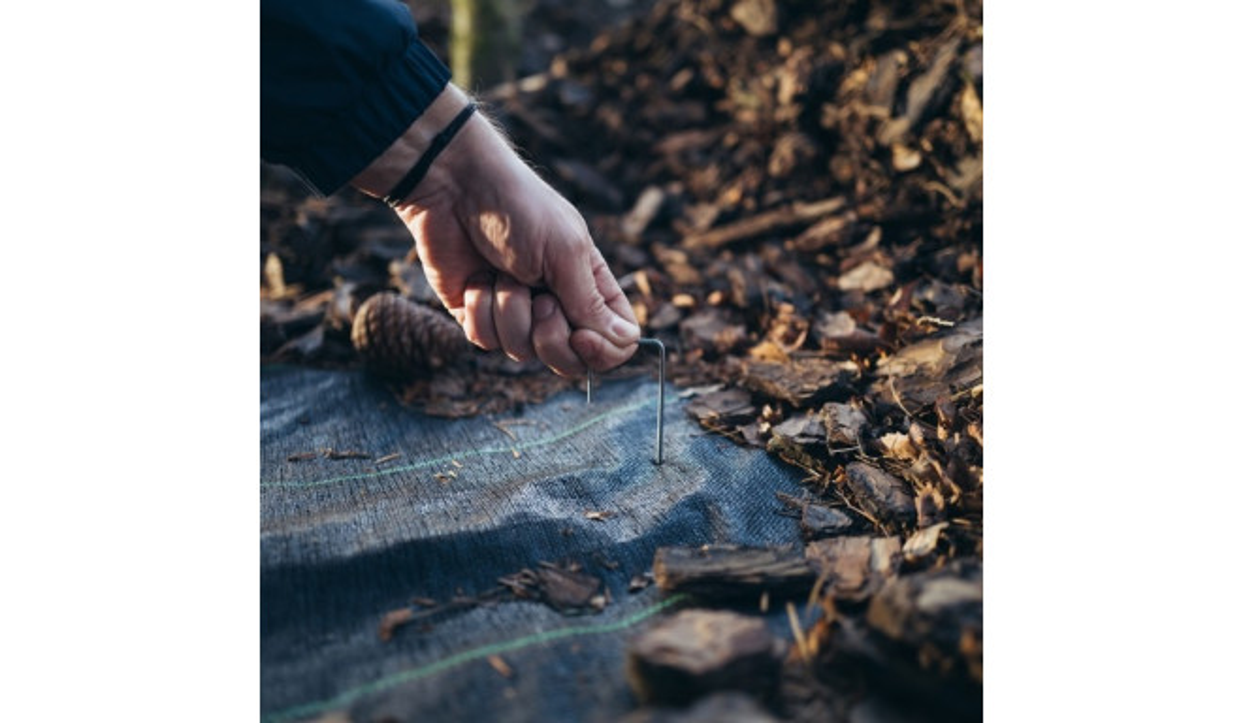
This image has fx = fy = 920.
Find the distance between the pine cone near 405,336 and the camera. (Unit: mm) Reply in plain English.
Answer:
The distance from the camera to the pine cone near 405,336 is 581 millimetres.
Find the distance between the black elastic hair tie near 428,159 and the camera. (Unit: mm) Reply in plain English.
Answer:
The distance from the camera to the black elastic hair tie near 428,159 is 463 millimetres.
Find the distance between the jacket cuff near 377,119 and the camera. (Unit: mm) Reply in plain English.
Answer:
The distance from the camera to the jacket cuff near 377,119 is 441 millimetres.
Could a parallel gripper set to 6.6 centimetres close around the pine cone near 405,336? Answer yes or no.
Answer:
Yes.
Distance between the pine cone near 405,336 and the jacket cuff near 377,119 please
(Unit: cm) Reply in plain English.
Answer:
The pine cone near 405,336 and the jacket cuff near 377,119 are 17.2 centimetres apart.
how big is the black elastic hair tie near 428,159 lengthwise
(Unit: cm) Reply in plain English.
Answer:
The true length of the black elastic hair tie near 428,159, not its pixel size, is 6.7 centimetres.
